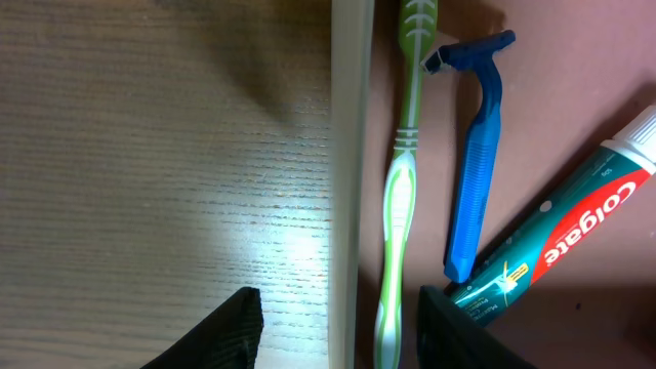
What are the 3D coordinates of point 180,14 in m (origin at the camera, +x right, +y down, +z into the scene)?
(-0.057, -0.065, 0.125)

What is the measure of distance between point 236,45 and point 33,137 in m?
0.096

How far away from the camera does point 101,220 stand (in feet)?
0.510

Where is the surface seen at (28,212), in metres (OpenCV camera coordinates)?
(-0.140, 0.013, 0.152)

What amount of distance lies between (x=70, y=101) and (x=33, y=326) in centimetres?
12.8

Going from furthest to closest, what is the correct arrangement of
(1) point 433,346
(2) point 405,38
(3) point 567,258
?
(3) point 567,258, (2) point 405,38, (1) point 433,346

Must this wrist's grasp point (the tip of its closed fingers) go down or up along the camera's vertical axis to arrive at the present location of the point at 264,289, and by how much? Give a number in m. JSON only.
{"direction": "down", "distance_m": 0.021}

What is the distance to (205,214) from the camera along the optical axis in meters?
0.157

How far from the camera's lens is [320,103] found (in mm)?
140

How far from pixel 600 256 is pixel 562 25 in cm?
12.2

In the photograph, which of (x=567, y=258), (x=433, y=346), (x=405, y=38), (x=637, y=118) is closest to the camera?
(x=433, y=346)

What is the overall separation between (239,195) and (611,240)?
0.191 metres

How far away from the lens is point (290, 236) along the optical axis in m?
0.163

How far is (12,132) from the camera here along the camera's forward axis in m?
0.138

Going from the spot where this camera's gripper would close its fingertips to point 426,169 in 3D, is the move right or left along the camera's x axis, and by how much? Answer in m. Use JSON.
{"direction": "right", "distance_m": 0.045}

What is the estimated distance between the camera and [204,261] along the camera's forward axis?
0.166 metres

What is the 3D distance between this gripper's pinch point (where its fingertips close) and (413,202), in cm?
7.1

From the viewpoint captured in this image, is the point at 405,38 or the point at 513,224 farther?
the point at 513,224

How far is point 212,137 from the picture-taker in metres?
0.143

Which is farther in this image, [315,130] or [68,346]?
[68,346]

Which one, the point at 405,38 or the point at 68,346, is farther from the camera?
the point at 68,346

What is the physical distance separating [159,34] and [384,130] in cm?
9.8

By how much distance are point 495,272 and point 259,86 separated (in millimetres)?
142

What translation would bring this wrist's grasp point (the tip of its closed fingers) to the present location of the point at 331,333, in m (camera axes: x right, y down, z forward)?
(0.001, 0.049, 0.089)

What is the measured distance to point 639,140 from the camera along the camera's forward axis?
0.464 ft

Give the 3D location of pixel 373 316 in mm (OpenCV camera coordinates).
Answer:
(23, 71, 179)

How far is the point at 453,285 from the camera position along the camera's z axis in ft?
0.577
